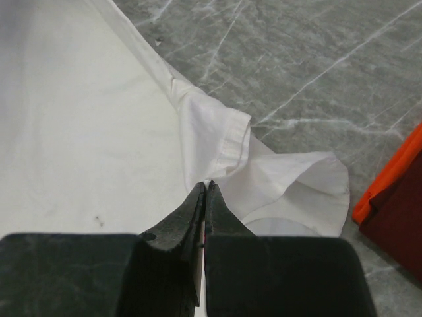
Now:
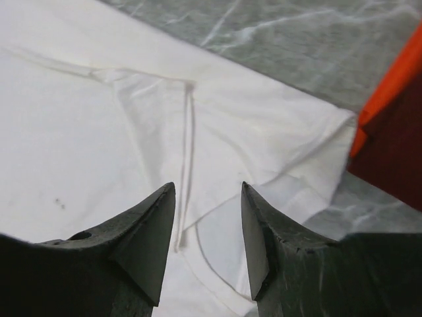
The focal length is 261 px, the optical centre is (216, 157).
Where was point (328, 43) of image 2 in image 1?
[345, 141]
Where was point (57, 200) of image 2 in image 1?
[97, 218]
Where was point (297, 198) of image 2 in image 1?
hidden
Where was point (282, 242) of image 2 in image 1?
on the gripper
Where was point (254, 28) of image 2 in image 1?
[297, 121]
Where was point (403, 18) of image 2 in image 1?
[393, 137]
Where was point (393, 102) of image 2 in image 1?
[391, 187]
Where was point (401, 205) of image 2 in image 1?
[392, 270]
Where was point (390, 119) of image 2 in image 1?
[389, 197]
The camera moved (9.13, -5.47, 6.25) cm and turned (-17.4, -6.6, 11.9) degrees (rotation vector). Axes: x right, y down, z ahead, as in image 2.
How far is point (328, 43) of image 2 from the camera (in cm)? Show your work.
In image 1: (345, 141)
Lens distortion: small
Corrected for the turn = (345, 141) rotated by (17.4, 6.6, -11.9) degrees = (382, 18)
Shift in x = 382 - 328 = 54 px
Pixels from centre = 382 - 216 = 166 px
Depth = (focal length * move right - pixels from centre * move ahead) / shift = (261 * 9.13 - 166 * 6.25) / 54 = (2382.93 - 1037.5) / 54 = 1345.43 / 54 = 24.9 cm
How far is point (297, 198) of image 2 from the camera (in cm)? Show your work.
In image 1: hidden, so can't triangulate
Depth ≈ 26.8 cm
